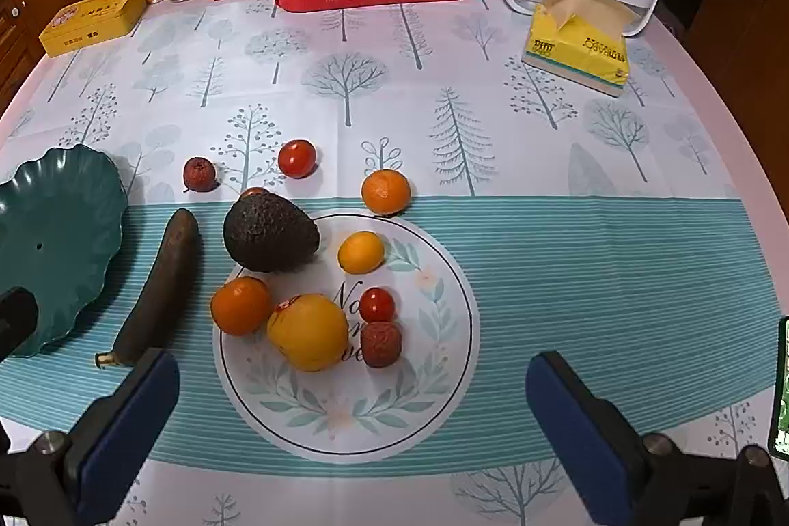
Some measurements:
Input: If a vertical crop line were drawn between the yellow-orange fruit located at x=307, y=333 and the blackened banana, which side, left or right, should you keep to retain the blackened banana?
Output: left
Input: From the viewpoint of someone facing the lens, which side is the dark avocado on when compared to the tissue pack, left or right?
Output: right
Input: If the true camera distance of the yellow-orange fruit located at x=307, y=333 were mistakenly recorded as the distance of the tissue pack, would the recorded value for the tissue pack be too low or too high?
Output: too low
Input: If a background remover erased everything farther away than the nearer of the tissue pack and the yellow-orange fruit located at x=307, y=333, would the tissue pack be erased?
Output: yes
Input: Along the camera's left-right direction, which way would the yellow-orange fruit located at x=307, y=333 have to move to get closer to the blackened banana: left or right?
Output: left
Input: If this photo were printed on thin paper, held up to a light and viewed from the back, on which side would the tissue pack be: left or right?
Output: left
